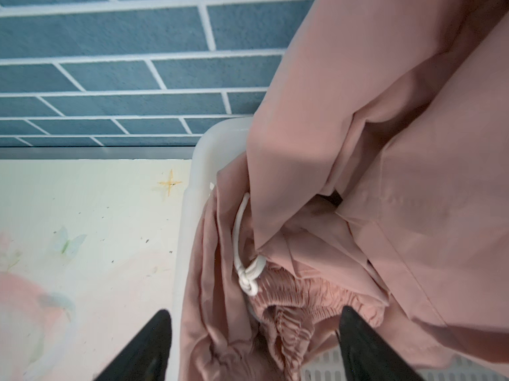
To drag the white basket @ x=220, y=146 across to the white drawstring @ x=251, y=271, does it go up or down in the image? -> down
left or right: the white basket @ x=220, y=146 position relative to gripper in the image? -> left
